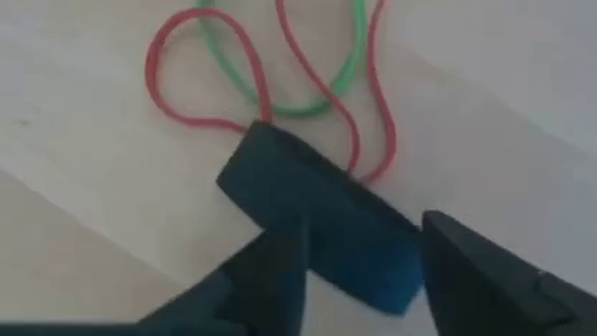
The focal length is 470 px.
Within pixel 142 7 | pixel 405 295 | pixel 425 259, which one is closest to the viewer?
pixel 425 259

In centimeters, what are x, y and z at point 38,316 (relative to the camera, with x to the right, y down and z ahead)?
(-7.4, 4.2, 13.6)

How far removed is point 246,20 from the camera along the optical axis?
143 mm

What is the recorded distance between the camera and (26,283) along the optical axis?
137 mm

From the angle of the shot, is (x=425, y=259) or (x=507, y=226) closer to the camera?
(x=425, y=259)

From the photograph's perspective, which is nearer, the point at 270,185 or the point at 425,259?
the point at 425,259

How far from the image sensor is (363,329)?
13.1 cm

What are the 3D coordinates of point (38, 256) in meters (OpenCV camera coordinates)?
(-0.075, 0.025, 0.138)

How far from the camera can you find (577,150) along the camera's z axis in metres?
0.13

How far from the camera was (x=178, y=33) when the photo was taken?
0.471 feet

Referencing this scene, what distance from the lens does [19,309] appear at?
0.448 feet

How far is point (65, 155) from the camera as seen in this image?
0.463 feet

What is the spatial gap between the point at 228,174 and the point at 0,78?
0.08 m

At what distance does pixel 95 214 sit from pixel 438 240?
0.10 m

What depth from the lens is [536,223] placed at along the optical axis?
0.434ft

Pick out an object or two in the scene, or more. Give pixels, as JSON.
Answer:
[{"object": "black rubber band", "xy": [325, 233]}]

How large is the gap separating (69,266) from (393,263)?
92 mm

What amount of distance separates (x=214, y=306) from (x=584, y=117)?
125 millimetres
